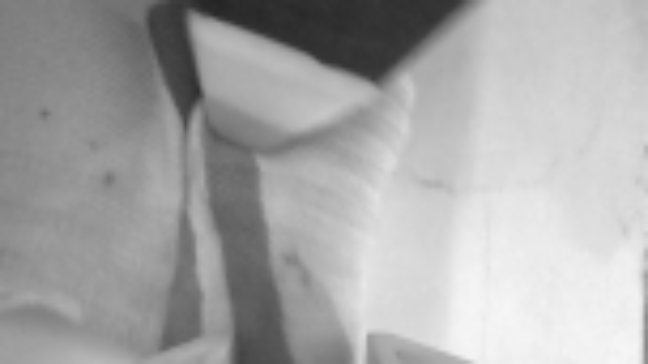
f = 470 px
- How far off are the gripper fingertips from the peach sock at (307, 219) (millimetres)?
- Something like 28mm.
